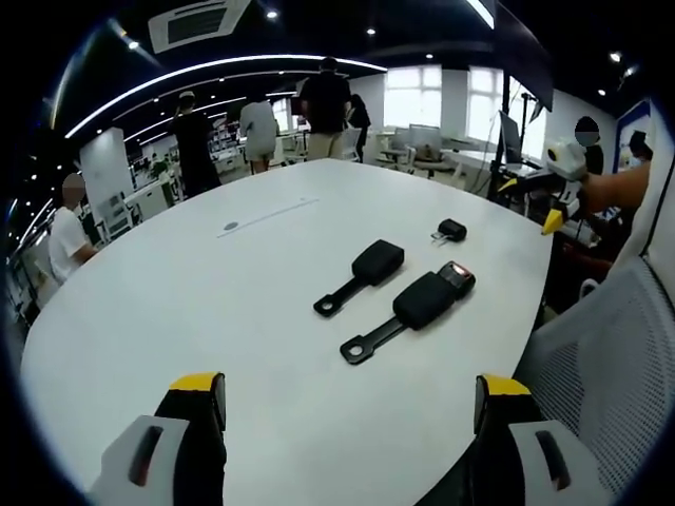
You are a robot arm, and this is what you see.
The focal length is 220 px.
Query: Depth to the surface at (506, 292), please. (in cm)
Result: around 29.2 cm
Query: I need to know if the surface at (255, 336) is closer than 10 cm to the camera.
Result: no
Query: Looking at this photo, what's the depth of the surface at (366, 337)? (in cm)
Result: around 24.3 cm
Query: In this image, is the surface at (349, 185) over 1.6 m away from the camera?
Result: no
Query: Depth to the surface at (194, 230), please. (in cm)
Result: around 49.9 cm
